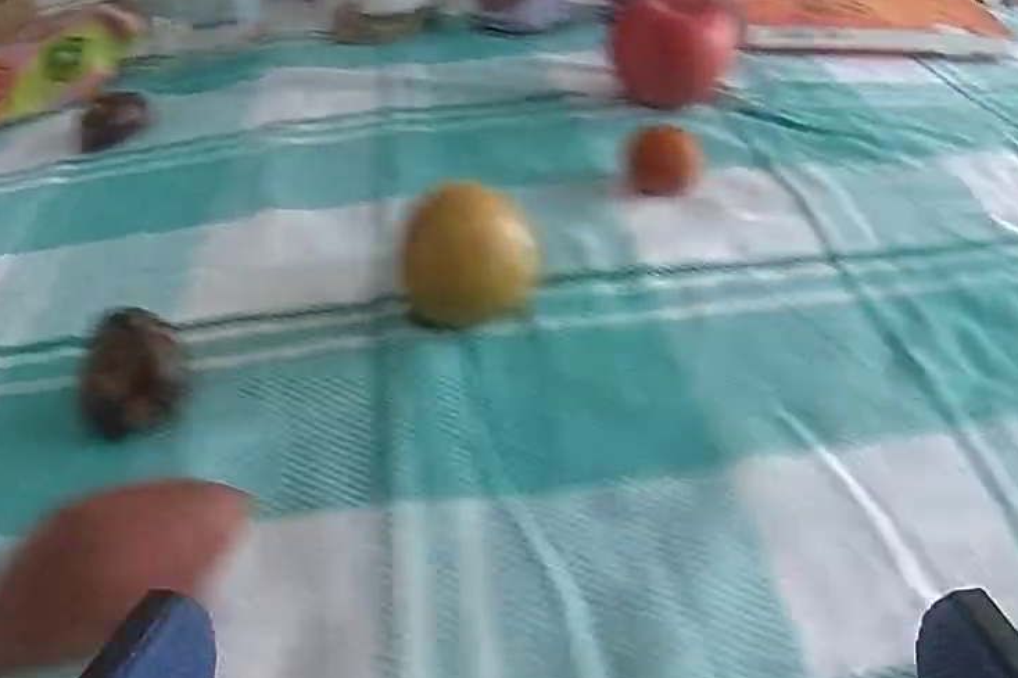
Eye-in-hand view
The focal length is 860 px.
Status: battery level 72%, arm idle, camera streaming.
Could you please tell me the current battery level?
72%
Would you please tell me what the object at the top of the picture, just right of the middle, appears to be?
It looks like a red apple, partly cut off by the top edge.
Width across the yellow fruit @ <468, 251>, please. In millimetres, please. No need to be exact. Digits only.
46
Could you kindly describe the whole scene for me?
Several fruit-like objects are spread out on a green and white checked cloth, including a round yellow one, a small orange one, a red one and a couple of dark brown ones. A reddish-brown object is at the lower left, and more items are partly visible along the top edge. Two dark blue gripper tips show at the bottom, and the picture is somewhat blurry.
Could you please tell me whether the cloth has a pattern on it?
Yes, it does.
